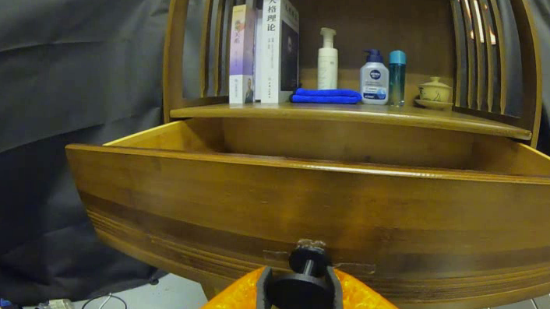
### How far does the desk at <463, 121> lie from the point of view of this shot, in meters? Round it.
0.26m

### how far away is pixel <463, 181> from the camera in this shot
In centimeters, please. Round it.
11cm

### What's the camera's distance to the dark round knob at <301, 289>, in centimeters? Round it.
11cm

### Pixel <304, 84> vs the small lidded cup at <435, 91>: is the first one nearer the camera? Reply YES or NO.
NO

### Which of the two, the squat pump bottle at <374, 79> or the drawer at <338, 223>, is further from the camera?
the squat pump bottle

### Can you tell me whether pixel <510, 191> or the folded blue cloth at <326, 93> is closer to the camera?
pixel <510, 191>

